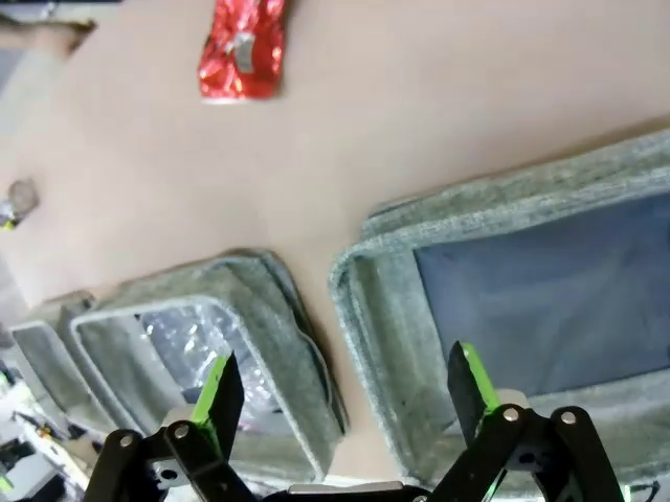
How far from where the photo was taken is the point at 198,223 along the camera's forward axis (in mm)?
348

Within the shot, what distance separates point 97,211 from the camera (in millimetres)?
406

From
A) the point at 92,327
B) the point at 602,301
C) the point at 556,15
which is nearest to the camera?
the point at 556,15

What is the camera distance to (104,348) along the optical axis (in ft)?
1.378

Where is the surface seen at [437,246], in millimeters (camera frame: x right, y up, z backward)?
(72, 10, -261)

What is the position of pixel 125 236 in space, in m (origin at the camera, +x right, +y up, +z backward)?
(-0.242, 0.027, -0.402)

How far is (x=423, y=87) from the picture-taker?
230 mm

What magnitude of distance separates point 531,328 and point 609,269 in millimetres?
75

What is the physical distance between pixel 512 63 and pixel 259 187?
0.699 feet

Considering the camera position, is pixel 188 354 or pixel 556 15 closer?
pixel 556 15

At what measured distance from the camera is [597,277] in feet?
0.736

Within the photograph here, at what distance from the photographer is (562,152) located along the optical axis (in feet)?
0.692

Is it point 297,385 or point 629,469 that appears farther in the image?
point 297,385

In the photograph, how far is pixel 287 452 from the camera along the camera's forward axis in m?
0.387

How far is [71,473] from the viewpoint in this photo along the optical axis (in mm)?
1730

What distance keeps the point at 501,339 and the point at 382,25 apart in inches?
9.55

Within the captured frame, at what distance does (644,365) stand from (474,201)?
21.3 cm

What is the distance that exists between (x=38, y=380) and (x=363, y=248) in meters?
0.750

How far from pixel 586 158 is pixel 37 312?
73.8 centimetres

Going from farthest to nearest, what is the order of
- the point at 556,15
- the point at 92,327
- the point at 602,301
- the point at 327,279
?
the point at 92,327, the point at 327,279, the point at 602,301, the point at 556,15

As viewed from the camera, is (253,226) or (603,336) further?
(253,226)

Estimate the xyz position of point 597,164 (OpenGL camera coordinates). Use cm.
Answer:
(14.6, 5.3, -17.4)

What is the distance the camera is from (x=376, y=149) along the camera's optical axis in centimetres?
26.0
